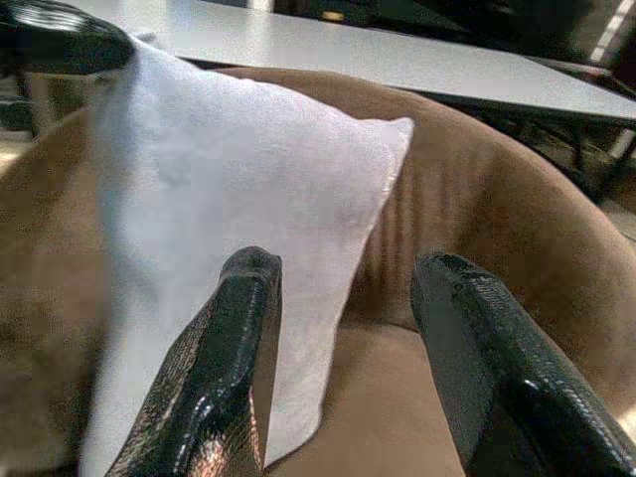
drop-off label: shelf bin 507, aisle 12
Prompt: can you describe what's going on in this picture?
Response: a gripper with dark, shiny fingers is reaching toward a rounded brown seat. a white piece of fabric hangs in front of the seat, with one corner sticking out to the right. behind it there's a long table with a pale top.

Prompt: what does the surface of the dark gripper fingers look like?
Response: they look shiny and black with a fine woven texture.

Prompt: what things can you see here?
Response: brown seat, white fabric, pale table, dark gripper fingers

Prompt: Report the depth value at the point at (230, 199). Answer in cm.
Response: 31.7

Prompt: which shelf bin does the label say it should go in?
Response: it should go in shelf bin 507.

